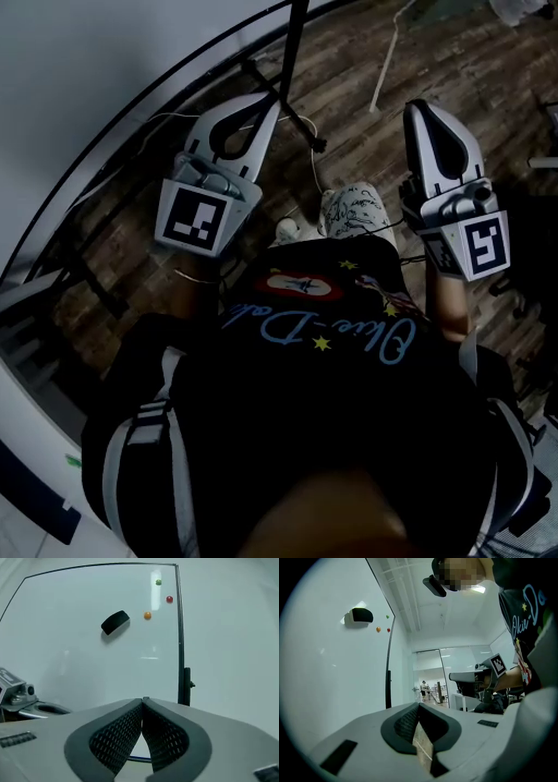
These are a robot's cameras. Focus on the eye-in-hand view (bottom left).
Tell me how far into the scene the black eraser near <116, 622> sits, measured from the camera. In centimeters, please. 40.8 centimeters.
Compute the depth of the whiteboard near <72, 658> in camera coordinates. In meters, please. 0.441 meters.
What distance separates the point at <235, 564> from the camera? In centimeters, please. 83.6 centimeters.
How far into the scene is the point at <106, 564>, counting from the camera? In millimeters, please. 501 millimeters.
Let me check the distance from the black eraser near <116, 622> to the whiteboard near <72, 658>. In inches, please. 8.5 inches.
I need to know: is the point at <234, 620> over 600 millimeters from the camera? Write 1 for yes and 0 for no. 1
